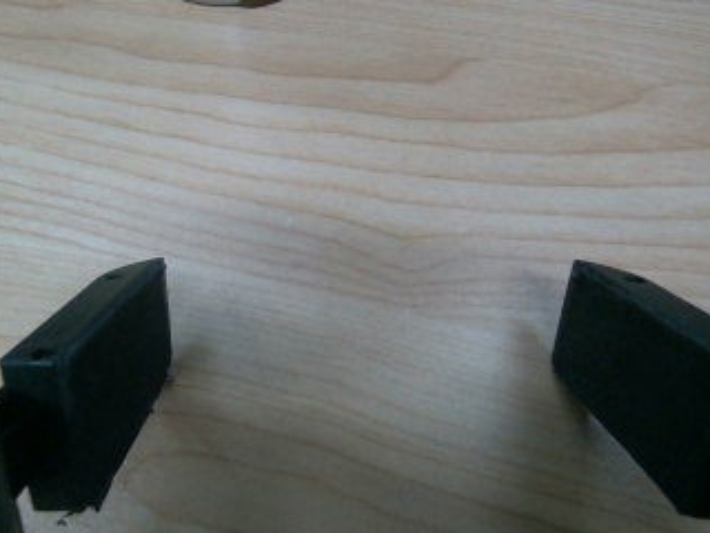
- Is the spot at column 387, row 391 out past 41mm from the camera? Write 1 for yes and 0 for no.
= 1
- Pick the farther one: the spot at column 591, row 145 or the spot at column 225, row 305.
= spot at column 591, row 145
- If I'm looking through this camera, how far away is the spot at column 489, row 107? [millimeters]
= 137
- Kindly provide the distance between the spot at column 225, row 305 and the spot at column 591, row 145. [millimeters]
= 103
- Distance of the spot at column 411, row 185 relative to the spot at column 489, row 107? [millimeters]
= 36
- Camera distance of the spot at column 45, row 143? [millimeters]
= 125
- Tell me how far into the scene the spot at column 411, row 185 sits, measured from the camera. [millimeters]
= 123
